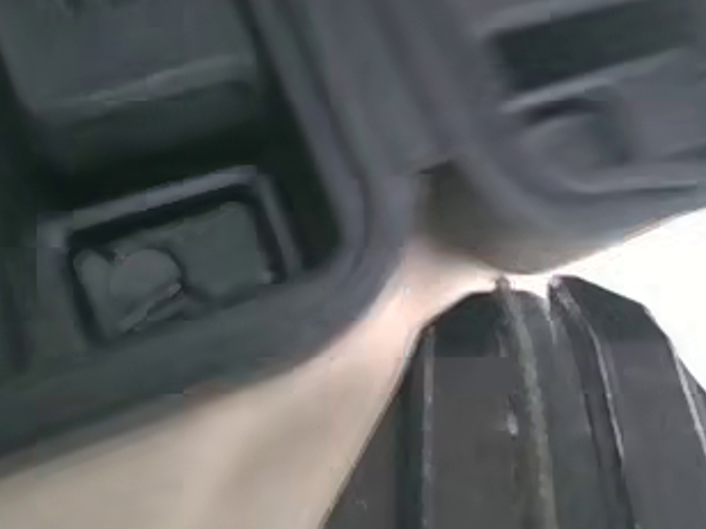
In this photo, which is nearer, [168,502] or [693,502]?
[693,502]

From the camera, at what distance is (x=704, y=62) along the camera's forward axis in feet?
0.440

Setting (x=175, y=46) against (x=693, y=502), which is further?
(x=175, y=46)

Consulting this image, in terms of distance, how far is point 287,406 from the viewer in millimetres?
123

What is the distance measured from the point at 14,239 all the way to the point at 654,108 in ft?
0.293

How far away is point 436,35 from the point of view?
117 millimetres

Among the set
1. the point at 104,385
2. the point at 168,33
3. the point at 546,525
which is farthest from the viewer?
the point at 168,33

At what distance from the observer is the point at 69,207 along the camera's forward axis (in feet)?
0.392

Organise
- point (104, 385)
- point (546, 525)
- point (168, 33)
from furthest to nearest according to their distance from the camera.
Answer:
point (168, 33) > point (104, 385) > point (546, 525)

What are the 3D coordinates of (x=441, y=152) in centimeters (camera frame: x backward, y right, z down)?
(-11.2, 1.1, -1.4)

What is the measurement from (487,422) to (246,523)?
5.9 cm

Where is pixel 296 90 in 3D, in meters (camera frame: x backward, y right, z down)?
(-0.114, -0.007, -0.022)

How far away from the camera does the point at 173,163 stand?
12.2cm

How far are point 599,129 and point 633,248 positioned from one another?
0.070 feet

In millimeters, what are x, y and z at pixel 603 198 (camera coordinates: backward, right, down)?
(-109, 31, -8)

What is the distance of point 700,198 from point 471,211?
2.9cm

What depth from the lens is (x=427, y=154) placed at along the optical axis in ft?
0.367

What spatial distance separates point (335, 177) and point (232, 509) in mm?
45

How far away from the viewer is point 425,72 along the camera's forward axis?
0.114 m

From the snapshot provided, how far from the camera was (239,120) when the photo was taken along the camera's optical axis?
0.120 m

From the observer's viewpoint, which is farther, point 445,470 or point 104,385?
point 104,385

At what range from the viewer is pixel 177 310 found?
11.9 cm
